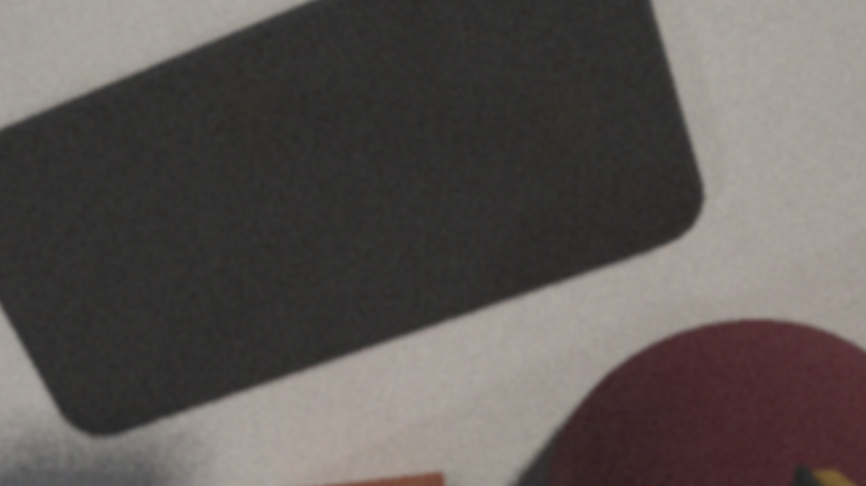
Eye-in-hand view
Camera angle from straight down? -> Roughly 18 degrees
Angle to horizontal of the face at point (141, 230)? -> Roughly 0 degrees
